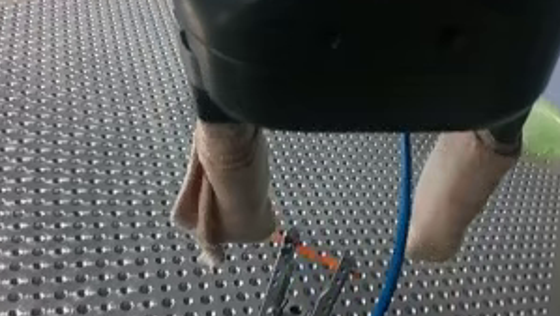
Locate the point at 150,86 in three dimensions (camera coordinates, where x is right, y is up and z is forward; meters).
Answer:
(-0.147, 0.081, 0.666)

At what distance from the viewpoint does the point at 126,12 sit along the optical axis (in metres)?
0.820

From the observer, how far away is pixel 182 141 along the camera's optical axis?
1.946 ft

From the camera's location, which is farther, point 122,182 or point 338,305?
point 122,182

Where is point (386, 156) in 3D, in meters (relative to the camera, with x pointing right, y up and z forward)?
(0.128, 0.002, 0.678)

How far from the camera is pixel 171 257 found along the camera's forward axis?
1.487ft

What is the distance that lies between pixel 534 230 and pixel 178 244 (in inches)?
15.78

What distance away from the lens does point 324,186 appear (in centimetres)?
59.2

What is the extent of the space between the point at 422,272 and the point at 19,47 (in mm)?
502

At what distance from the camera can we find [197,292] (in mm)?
429

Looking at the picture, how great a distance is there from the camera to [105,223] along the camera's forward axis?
466mm

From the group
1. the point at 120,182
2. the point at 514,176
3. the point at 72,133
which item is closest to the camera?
the point at 120,182

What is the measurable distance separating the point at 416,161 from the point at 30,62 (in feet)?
1.479

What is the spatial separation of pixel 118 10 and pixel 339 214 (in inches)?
18.24

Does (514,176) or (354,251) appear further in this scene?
(514,176)

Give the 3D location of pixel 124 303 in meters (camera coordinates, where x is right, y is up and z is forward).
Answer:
(-0.110, -0.104, 0.407)

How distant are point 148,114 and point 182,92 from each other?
0.234 ft

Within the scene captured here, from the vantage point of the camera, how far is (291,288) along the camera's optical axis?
17.95 inches

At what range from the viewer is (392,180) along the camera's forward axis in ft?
2.082

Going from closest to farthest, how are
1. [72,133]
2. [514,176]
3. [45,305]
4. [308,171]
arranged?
[45,305] → [72,133] → [308,171] → [514,176]

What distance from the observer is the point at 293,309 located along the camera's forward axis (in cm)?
27.8

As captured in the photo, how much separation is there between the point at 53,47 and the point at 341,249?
41.7 cm

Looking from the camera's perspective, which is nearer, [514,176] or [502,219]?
[502,219]
